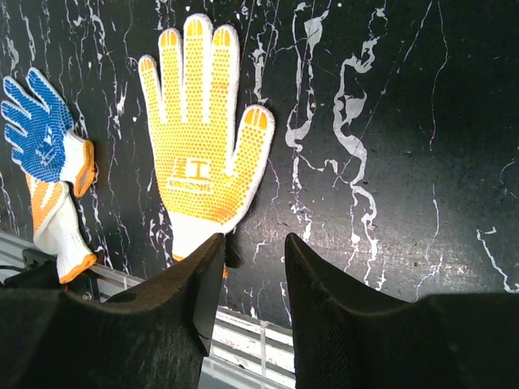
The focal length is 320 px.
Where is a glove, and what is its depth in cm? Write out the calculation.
Location: (208, 177)
Edge pixels: (193, 15), (228, 231)
Size in the image = sqrt((228 - 193)^2 + (231 - 15)^2) = 219 px
Actual size: about 18.7 cm
Distance from the camera = focal length * actual size / size in the image = 320 * 18.7 / 219 = 27.3 cm
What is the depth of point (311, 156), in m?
0.25
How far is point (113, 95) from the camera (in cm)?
35.0
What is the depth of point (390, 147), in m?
0.22
